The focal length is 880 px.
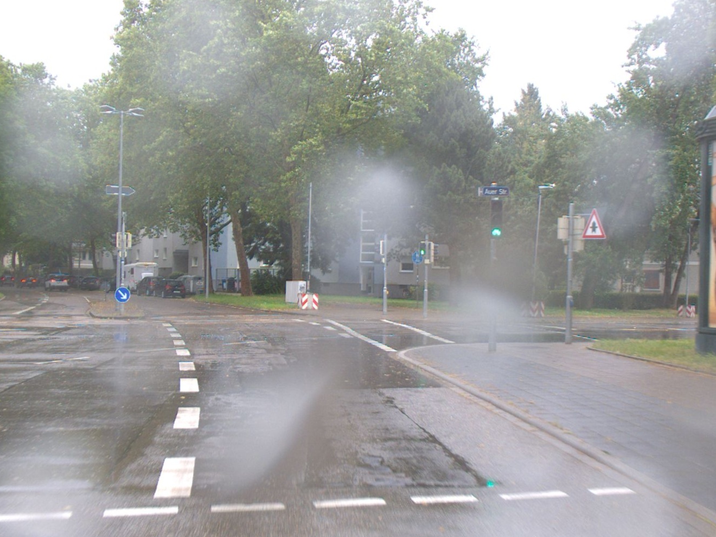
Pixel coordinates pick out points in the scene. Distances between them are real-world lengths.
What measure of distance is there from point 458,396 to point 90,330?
26.3 m

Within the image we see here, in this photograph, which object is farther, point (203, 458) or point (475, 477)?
point (203, 458)

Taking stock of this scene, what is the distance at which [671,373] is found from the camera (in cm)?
1399

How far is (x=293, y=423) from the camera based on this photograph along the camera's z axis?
31.0ft

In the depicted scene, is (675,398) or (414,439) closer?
(414,439)

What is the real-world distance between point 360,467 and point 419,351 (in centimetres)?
1152

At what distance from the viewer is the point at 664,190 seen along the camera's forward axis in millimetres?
47707

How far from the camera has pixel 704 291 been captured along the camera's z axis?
16.9 m

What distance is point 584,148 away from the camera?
55.1m

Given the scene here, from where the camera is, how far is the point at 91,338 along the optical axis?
34.9 metres

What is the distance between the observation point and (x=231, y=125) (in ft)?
148

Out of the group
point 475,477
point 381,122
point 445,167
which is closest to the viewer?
point 475,477

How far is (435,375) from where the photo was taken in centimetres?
1427

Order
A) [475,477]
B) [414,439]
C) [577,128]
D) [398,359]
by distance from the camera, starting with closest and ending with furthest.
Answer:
[475,477] → [414,439] → [398,359] → [577,128]

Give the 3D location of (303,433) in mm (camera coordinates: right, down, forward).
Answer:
(-546, 1575, 8746)

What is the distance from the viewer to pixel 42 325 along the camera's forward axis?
27.8 m

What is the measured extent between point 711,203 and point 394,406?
30.3ft

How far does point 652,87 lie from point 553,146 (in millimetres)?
9971

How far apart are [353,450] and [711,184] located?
11.6 metres

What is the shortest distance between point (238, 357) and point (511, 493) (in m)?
10.7

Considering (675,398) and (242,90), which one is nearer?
(675,398)

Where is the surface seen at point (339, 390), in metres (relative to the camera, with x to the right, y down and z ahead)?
(-0.26, 1.60, 12.05)

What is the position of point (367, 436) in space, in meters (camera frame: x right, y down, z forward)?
(0.09, 1.60, 8.75)
